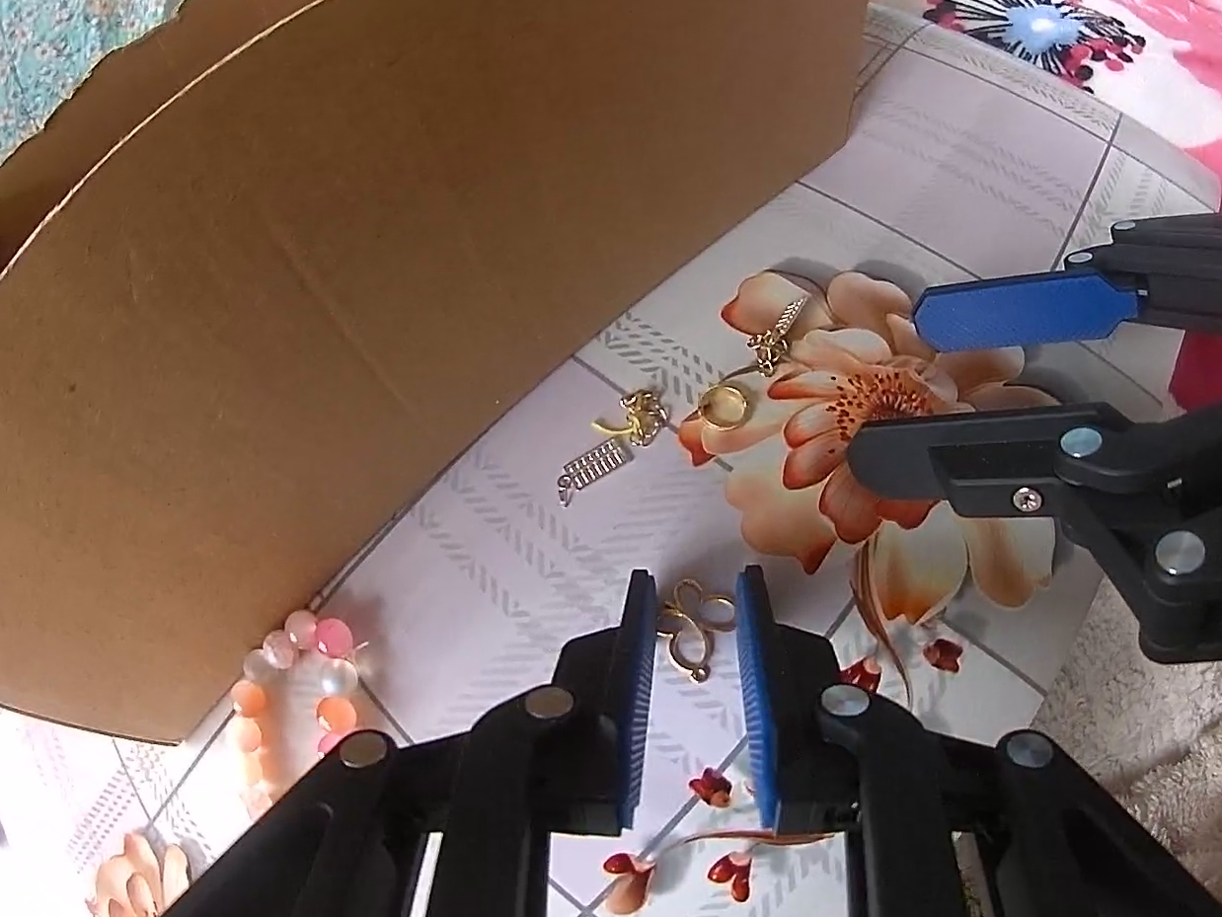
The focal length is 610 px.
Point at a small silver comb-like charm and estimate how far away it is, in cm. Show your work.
Pixel: (607, 456)
Edges: (559, 490), (624, 444)
Apparent size = √((624 - 559)² + (490 - 444)²) = 80 px
True size ≈ 1.9 cm
Distance = focal length · true size / apparent size = 610 · 1.9 / 80 = 14.5 cm
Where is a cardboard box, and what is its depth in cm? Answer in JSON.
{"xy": [317, 224], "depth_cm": 7.4}
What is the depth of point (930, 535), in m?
0.132
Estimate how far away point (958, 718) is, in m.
0.112
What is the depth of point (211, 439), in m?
0.079
